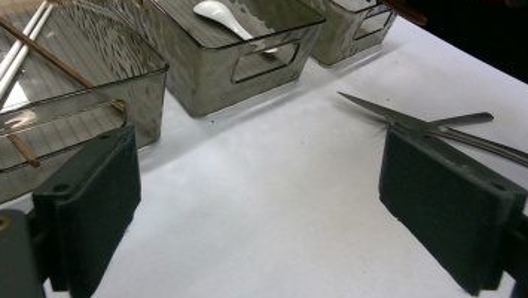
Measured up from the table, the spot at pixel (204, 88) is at 4 cm.
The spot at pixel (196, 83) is 4 cm above the table.
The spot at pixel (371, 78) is 0 cm above the table.
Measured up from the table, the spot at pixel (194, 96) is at 3 cm.
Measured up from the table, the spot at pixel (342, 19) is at 6 cm.
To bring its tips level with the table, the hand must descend 13 cm.
